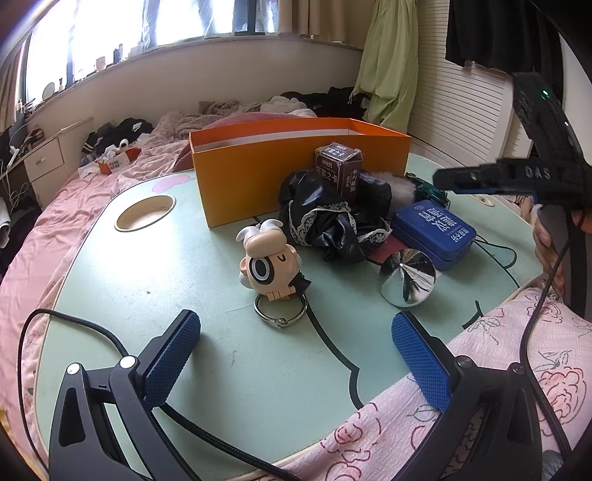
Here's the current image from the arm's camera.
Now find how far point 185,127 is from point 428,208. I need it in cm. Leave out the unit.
107.4

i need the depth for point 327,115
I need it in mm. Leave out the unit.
1150

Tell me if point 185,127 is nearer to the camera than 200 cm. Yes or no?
Yes

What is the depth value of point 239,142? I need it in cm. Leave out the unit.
25.6

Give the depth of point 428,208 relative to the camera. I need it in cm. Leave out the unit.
17.8

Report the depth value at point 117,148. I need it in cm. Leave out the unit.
77.6

